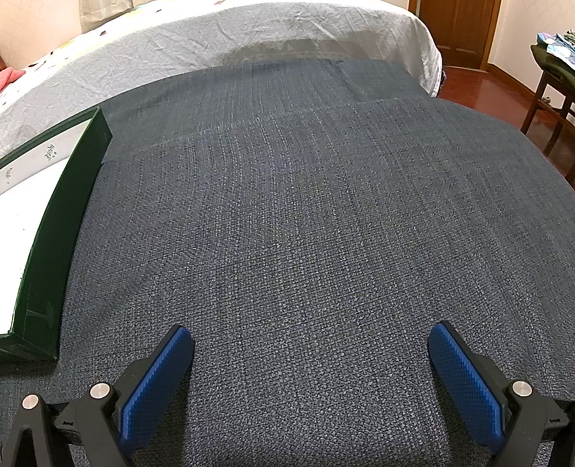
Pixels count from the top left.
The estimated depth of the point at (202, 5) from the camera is 40.8 cm.
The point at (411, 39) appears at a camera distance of 35.3 cm.
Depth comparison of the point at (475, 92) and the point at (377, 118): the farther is the point at (475, 92).
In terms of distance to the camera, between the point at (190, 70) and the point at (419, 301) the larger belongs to the point at (190, 70).
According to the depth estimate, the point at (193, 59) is 34.4 cm from the camera.
